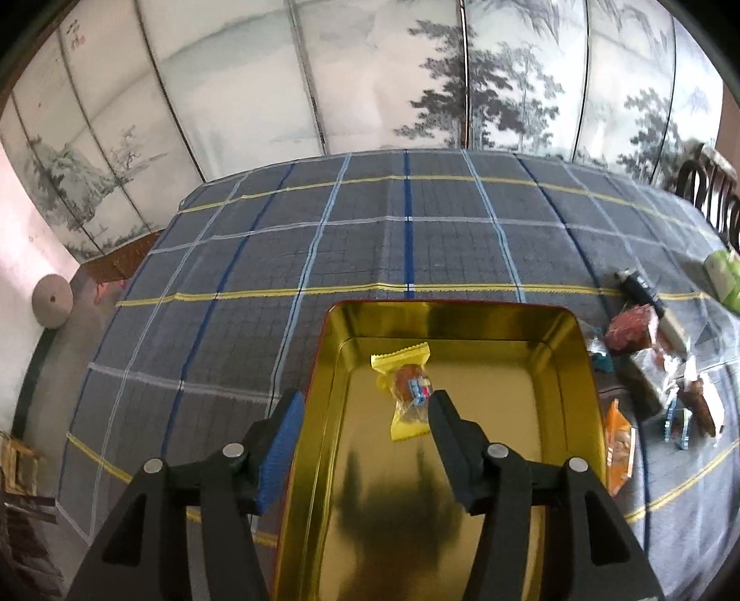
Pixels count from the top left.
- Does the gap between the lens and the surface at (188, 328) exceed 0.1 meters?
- yes
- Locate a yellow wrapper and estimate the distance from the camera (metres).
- (407, 393), 0.171 meters
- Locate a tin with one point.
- (570, 370)
